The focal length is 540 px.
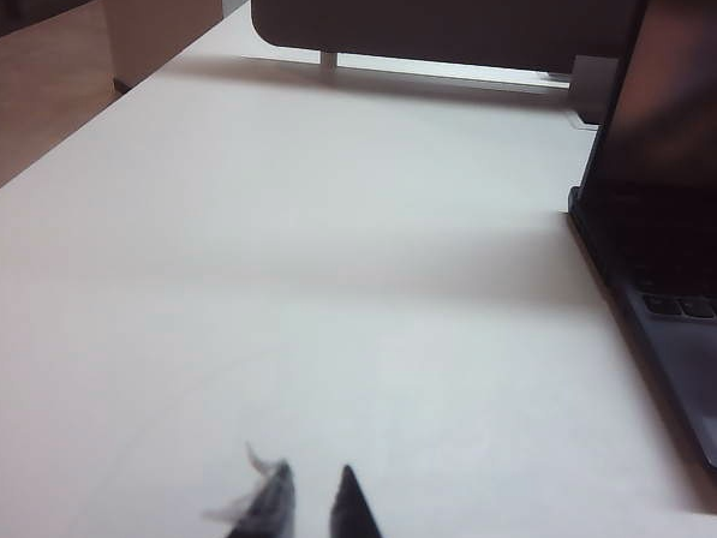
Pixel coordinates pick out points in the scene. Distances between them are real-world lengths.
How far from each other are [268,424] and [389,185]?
26.7 cm

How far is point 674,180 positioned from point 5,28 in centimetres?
410.9

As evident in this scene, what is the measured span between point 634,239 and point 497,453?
208mm

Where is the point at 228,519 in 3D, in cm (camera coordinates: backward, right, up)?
(-22.2, -5.2, -10.1)

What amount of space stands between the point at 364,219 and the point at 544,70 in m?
0.437

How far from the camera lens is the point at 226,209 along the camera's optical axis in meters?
0.421

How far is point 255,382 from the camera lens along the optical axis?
282mm

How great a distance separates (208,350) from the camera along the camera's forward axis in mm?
298

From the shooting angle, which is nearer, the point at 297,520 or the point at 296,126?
the point at 297,520

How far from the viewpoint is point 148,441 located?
0.250 metres

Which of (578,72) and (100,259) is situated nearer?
(100,259)

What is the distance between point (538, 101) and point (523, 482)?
0.559m

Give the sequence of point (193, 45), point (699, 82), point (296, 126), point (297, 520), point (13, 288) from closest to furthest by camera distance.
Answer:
point (297, 520) → point (13, 288) → point (699, 82) → point (296, 126) → point (193, 45)

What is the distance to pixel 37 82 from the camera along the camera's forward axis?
268.5 centimetres

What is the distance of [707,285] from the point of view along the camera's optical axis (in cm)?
34.0

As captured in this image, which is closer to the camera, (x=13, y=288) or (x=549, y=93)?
(x=13, y=288)

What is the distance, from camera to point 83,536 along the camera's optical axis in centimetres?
21.4

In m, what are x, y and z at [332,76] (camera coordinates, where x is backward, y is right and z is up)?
(-0.716, -0.035, 0.253)

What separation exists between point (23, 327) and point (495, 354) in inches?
10.35

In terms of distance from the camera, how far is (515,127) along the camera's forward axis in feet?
1.980

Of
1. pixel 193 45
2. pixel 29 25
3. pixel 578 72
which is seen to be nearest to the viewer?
pixel 578 72

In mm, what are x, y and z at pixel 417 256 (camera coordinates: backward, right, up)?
(-385, 42, 9)

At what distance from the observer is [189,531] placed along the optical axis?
0.714ft
